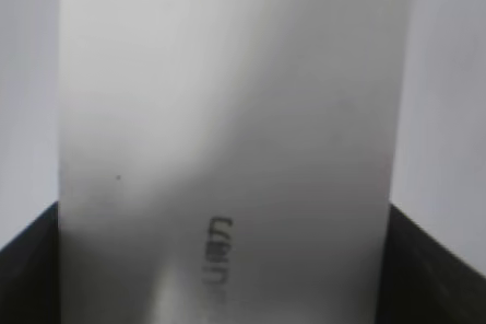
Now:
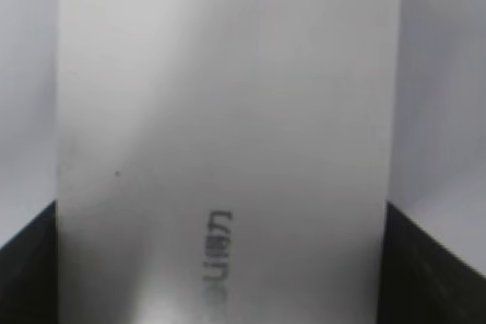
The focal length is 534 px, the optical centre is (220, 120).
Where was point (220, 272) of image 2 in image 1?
moved
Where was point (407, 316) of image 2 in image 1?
on the gripper
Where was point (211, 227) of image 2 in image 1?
moved
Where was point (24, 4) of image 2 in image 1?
out of view
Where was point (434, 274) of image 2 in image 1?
on the gripper
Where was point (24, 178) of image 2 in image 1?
out of view
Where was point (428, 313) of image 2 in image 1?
on the gripper
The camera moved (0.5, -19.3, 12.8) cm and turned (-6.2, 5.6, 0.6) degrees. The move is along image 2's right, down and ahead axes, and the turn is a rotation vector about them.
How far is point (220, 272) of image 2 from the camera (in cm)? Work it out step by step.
Same point in image 1: it moved, so can't triangulate
Estimated depth ≈ 9.8 cm
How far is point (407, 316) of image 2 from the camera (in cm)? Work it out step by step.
Same point in image 1: it moves with the camera, so can't triangulate
Estimated depth ≈ 9.1 cm
